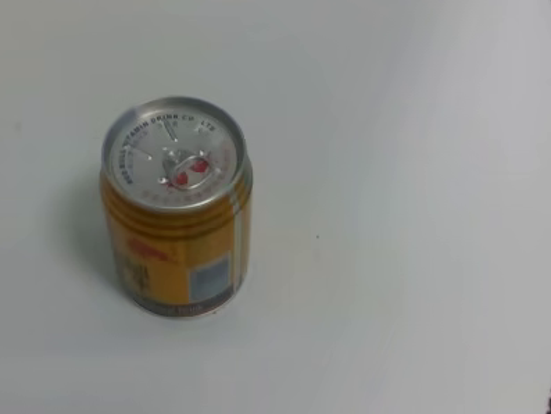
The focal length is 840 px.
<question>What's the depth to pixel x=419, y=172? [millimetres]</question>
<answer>456 millimetres</answer>
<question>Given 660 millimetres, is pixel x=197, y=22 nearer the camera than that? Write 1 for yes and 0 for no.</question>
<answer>1</answer>
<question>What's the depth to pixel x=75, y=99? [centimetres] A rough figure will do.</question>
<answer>48 centimetres</answer>
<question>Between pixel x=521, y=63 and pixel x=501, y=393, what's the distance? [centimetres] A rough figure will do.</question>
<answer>22 centimetres</answer>
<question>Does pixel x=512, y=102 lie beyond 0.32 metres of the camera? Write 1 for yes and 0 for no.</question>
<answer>1</answer>
